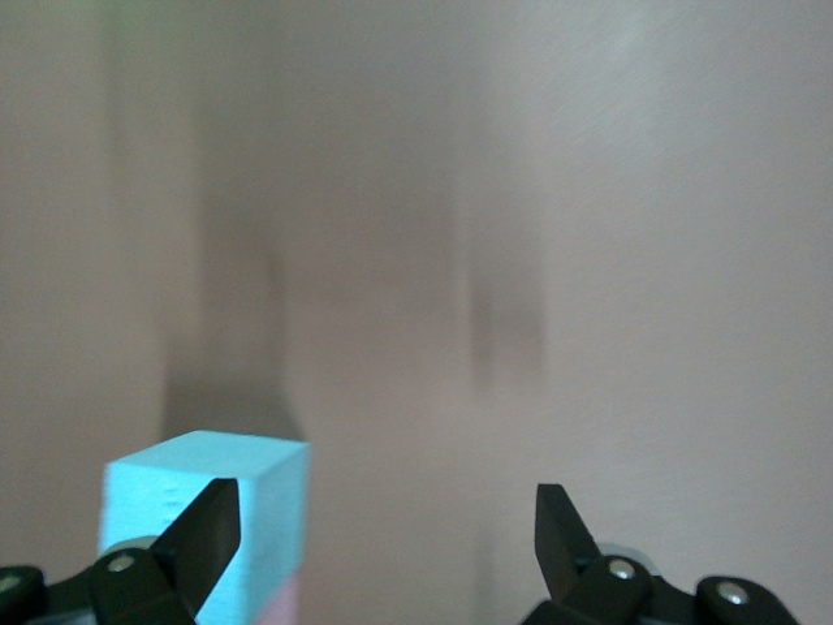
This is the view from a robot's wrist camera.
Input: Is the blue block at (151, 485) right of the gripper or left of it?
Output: Left
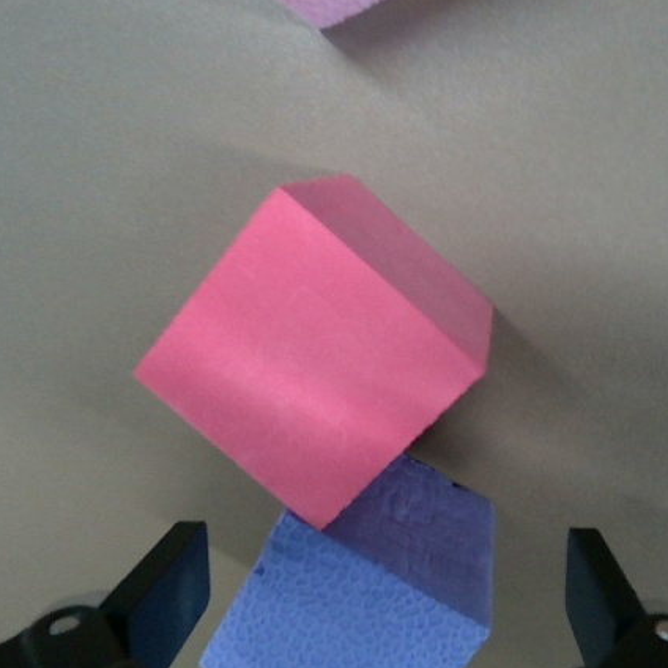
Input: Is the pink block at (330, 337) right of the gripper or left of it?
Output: Left
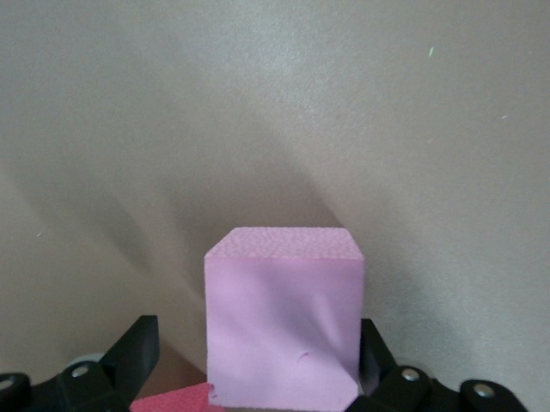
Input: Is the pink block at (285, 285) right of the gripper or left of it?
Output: Right
